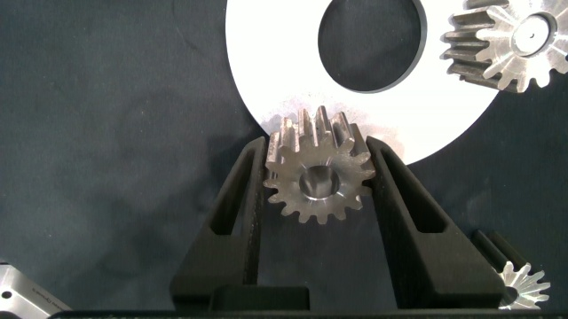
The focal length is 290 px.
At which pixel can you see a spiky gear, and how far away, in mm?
[524,283], 156 mm

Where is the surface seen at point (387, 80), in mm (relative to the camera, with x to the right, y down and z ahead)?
(50, -41, 146)

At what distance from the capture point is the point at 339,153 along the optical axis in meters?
0.100

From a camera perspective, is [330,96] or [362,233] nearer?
[330,96]

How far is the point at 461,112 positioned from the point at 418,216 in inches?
3.44

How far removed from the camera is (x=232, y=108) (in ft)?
0.512

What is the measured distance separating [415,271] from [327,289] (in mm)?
145

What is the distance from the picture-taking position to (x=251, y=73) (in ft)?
0.473

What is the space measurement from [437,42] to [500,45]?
0.030m

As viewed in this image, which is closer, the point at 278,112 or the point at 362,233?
the point at 278,112

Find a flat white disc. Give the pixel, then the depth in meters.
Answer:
(265, 72), 0.144 meters

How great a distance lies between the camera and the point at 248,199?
87 mm

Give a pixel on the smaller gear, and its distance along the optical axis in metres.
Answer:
(316, 181), 0.112 metres

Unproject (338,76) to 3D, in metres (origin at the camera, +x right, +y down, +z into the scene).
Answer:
(0.026, -0.042, 0.146)

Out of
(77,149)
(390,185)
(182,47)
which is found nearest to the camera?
(390,185)

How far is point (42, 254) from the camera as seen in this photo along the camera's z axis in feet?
0.666

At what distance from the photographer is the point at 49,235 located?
0.196 meters

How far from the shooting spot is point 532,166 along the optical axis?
16.0 centimetres

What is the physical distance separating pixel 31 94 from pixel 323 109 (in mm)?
163

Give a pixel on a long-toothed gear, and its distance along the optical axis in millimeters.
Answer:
(510, 44), 109 millimeters

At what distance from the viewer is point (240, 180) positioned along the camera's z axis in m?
0.097
